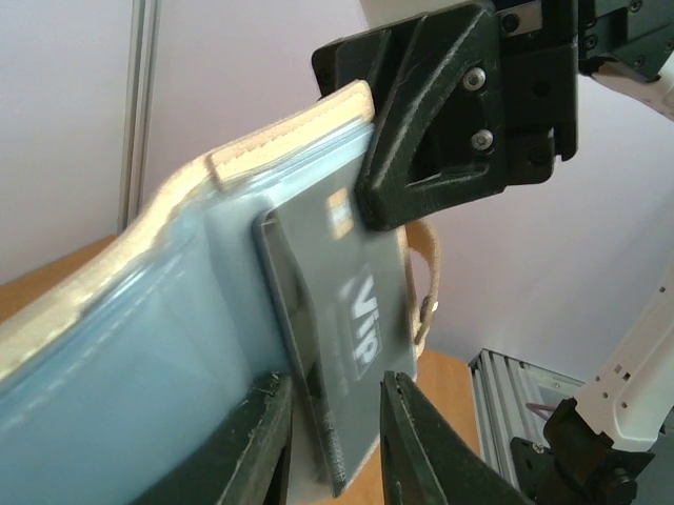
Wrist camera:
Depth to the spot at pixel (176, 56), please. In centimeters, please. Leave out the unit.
68.8
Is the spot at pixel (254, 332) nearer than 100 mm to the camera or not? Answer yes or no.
Yes
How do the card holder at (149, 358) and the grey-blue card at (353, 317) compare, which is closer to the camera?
card holder
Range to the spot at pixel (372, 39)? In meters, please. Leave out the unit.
0.148
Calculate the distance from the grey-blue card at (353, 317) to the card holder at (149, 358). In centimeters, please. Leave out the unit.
5.4
